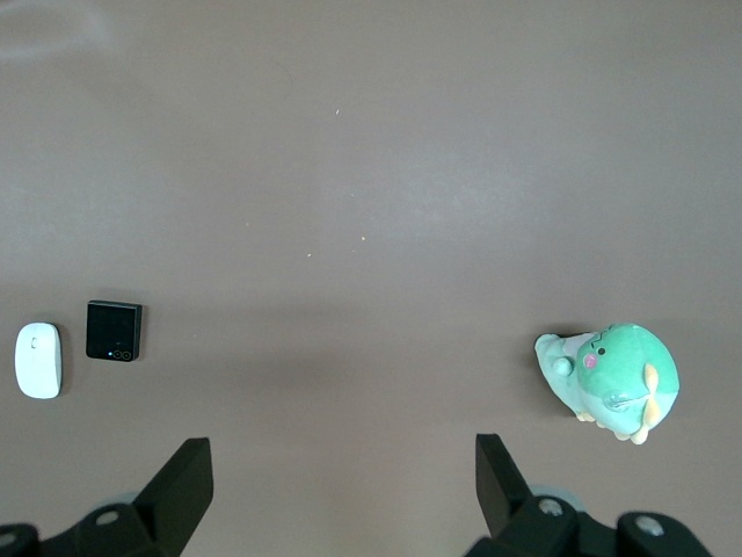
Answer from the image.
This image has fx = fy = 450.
how far away is the phone from the camera in this shot
Answer:
64.0 centimeters
In the real world, how wide is the phone?
Answer:
7.6 centimeters
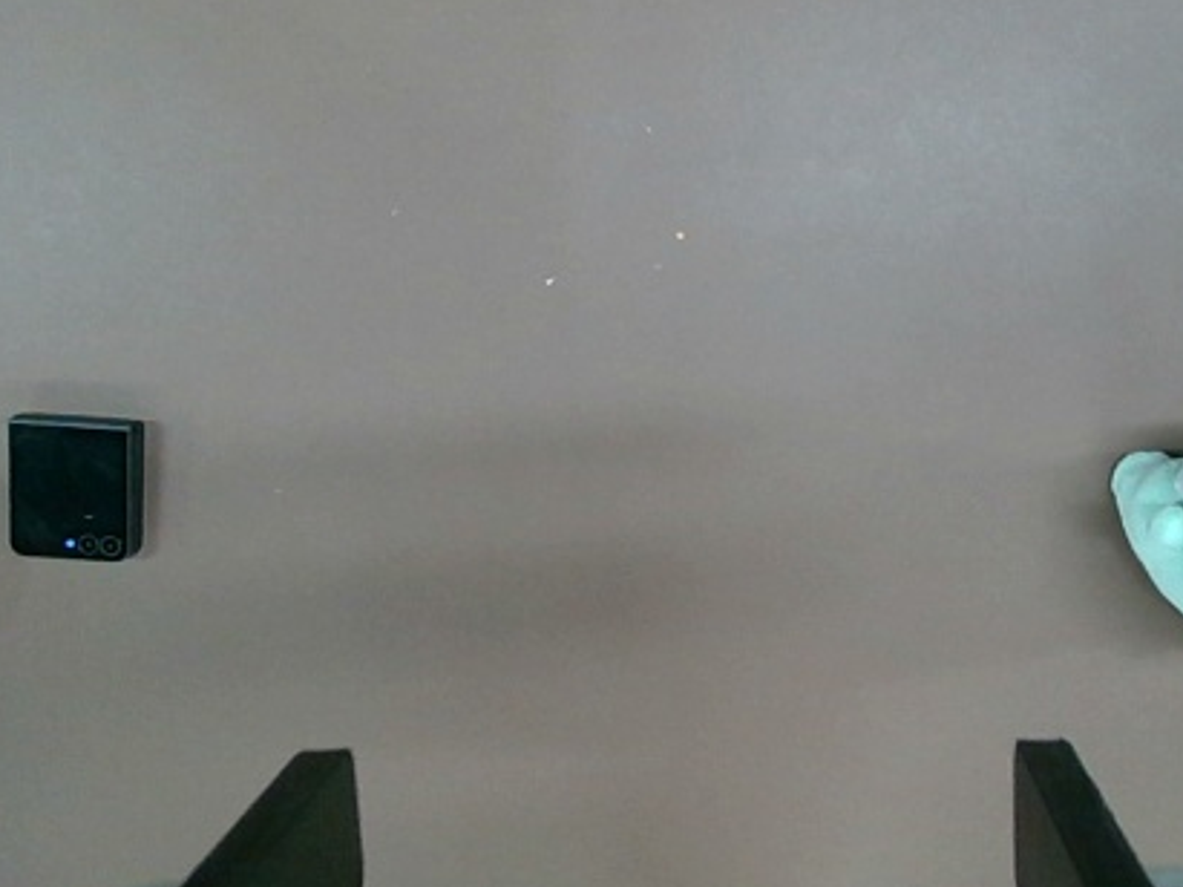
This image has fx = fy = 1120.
how far away is the phone from the camera in this shot
Answer:
64.6 centimeters
